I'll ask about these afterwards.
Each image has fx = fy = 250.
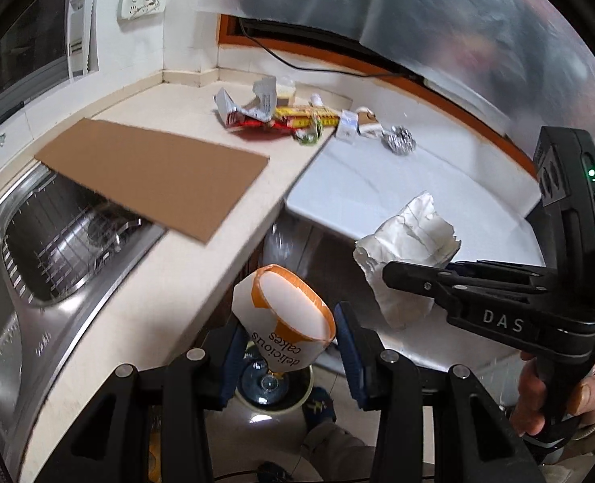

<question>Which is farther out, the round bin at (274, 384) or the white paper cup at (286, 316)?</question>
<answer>The round bin.</answer>
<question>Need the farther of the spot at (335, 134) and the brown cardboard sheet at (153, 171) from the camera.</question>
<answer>The spot at (335, 134).</answer>
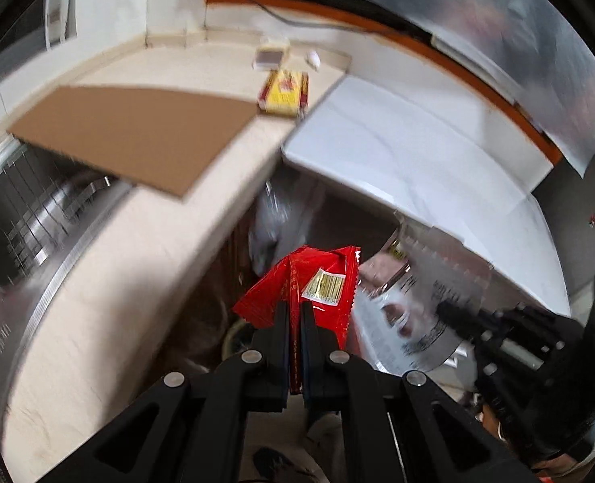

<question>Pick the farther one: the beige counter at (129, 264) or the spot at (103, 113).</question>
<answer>The spot at (103, 113).</answer>
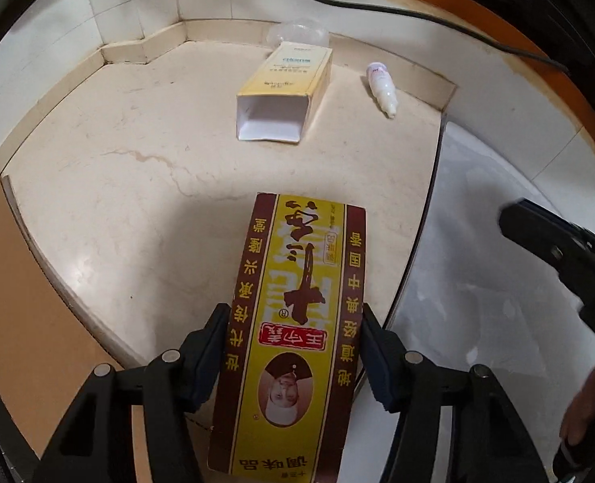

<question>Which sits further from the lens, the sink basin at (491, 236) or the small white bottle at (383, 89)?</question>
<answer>The small white bottle.</answer>
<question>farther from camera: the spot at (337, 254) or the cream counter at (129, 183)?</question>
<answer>The cream counter at (129, 183).</answer>
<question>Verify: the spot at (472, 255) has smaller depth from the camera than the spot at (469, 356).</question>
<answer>Nope.</answer>
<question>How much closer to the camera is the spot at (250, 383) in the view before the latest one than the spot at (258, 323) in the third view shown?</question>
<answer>1.2 inches.</answer>
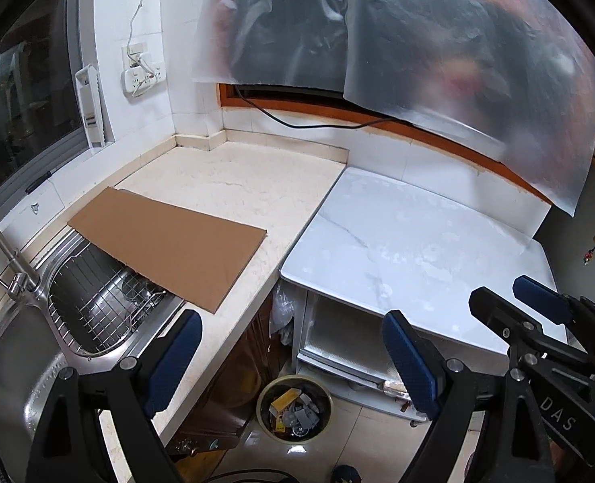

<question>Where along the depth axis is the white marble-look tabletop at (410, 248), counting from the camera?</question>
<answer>Roughly 16.0 inches.</answer>
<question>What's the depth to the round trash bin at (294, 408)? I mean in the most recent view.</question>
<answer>Roughly 27.9 inches.</answer>
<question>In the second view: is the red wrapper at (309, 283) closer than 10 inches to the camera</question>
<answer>Yep.</answer>
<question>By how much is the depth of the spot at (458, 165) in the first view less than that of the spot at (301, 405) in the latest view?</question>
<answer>8.9 inches.</answer>
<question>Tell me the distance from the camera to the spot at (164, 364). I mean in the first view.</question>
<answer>Roughly 6.4 inches.</answer>
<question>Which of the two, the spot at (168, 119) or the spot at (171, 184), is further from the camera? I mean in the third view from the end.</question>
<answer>The spot at (168, 119).</answer>
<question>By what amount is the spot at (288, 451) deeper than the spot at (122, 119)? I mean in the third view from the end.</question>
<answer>Roughly 16.0 inches.</answer>
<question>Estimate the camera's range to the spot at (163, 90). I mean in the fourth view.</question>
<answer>Roughly 22.4 inches.</answer>
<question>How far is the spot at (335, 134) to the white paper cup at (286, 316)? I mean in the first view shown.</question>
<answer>Roughly 17.2 inches.</answer>
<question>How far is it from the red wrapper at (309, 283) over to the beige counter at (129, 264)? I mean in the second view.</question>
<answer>Roughly 4.7 inches.</answer>
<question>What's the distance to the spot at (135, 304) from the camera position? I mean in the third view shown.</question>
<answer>Roughly 4.8 inches.</answer>
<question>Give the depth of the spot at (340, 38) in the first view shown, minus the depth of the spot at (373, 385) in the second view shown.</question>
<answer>13.5 inches.</answer>
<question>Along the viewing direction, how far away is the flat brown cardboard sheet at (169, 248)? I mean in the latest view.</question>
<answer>Roughly 14.6 inches.</answer>
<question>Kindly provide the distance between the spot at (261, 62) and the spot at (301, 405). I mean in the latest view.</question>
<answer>Roughly 40.0 inches.</answer>
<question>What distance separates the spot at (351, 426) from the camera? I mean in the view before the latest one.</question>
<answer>Roughly 4.2 inches.</answer>
